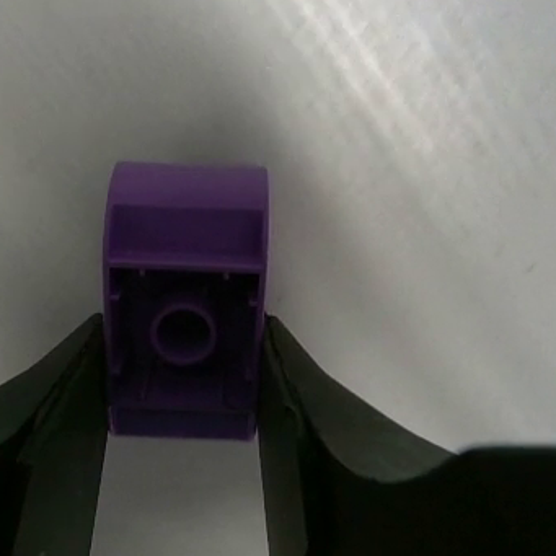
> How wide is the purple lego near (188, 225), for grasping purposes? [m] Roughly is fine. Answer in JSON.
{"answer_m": 0.03}
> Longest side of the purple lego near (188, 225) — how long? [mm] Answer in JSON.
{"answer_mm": 56}
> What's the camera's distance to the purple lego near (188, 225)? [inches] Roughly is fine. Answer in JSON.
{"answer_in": 5}
